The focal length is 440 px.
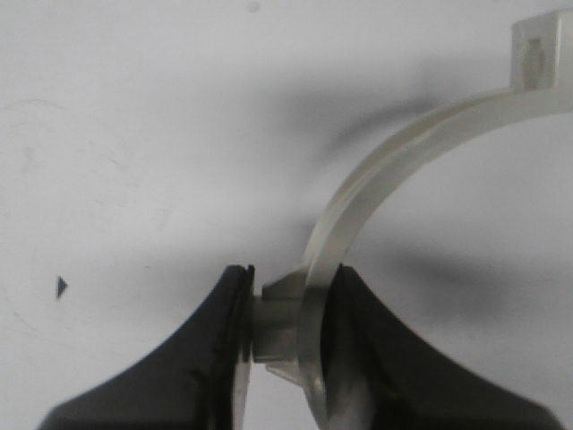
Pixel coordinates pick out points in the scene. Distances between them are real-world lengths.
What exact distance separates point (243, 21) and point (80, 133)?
3.12 inches

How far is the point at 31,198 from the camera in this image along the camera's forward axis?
0.600ft

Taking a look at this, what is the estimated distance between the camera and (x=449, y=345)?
0.591ft

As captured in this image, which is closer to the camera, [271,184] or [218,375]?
[218,375]

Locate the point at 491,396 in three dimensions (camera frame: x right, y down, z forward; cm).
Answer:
(3.0, 2.9, 6.5)

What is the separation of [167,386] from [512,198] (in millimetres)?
152

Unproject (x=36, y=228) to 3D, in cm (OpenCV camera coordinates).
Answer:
(-10.5, 1.4, 18.4)

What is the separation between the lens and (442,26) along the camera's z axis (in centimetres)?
16.6

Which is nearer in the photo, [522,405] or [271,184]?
[522,405]

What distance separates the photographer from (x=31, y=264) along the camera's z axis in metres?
0.19

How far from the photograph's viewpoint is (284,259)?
180mm

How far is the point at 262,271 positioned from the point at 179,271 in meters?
0.04

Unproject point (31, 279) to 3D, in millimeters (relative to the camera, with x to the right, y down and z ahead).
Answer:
(-108, 35, 187)

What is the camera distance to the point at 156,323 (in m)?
0.19

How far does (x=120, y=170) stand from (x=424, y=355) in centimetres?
14.2

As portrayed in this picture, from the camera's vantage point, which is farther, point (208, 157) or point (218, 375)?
point (208, 157)

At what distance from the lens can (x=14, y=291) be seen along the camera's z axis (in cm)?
18.8

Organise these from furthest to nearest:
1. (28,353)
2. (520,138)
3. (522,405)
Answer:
(28,353) → (520,138) → (522,405)

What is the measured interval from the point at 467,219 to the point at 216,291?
0.370 ft

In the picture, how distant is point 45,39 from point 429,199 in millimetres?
164

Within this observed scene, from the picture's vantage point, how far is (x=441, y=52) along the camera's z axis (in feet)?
0.55

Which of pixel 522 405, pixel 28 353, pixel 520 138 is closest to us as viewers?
pixel 522 405

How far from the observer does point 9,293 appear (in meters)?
0.19
